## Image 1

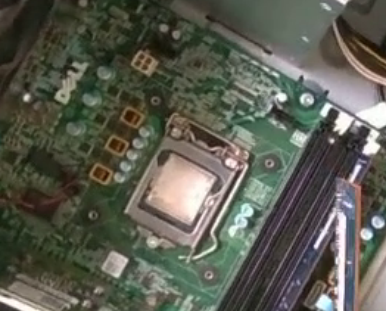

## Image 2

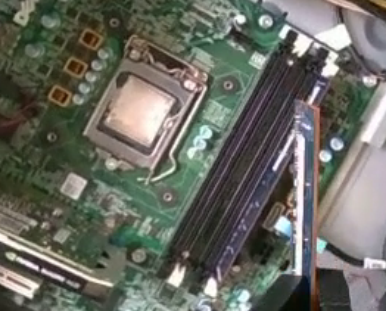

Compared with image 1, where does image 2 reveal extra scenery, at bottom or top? bottom
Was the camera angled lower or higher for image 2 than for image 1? lower
